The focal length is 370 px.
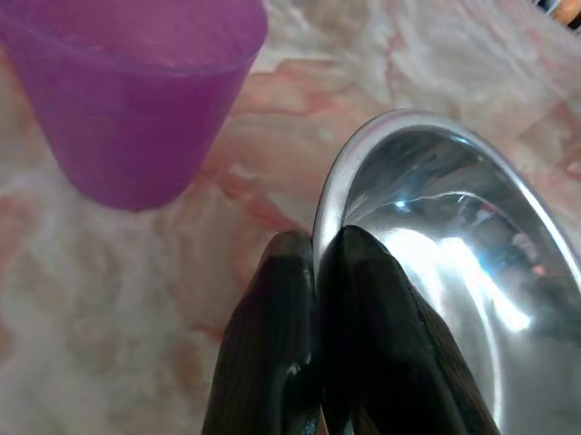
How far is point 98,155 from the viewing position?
4.42 inches

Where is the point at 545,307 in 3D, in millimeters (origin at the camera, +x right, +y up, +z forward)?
(112, -40, 163)

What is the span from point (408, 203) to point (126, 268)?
11.7 centimetres

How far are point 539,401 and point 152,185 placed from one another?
0.179m

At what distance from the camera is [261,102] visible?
0.691 feet

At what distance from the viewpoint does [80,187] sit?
0.139 metres

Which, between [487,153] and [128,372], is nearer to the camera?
[128,372]

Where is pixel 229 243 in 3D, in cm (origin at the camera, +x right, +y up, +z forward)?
(-2.7, -1.1, 15.6)

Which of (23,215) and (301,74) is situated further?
(301,74)

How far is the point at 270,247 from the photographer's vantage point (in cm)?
8.1

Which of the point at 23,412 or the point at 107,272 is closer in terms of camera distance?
the point at 23,412

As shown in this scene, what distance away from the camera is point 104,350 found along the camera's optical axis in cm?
12.0

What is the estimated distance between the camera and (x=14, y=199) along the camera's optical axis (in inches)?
5.22

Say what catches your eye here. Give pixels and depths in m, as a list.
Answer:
- cup (137, 101): 0.089 m

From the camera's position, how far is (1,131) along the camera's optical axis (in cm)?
14.3

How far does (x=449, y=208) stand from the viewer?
16.7 cm

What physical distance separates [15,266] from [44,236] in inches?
0.52

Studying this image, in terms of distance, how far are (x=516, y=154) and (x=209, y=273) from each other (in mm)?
285
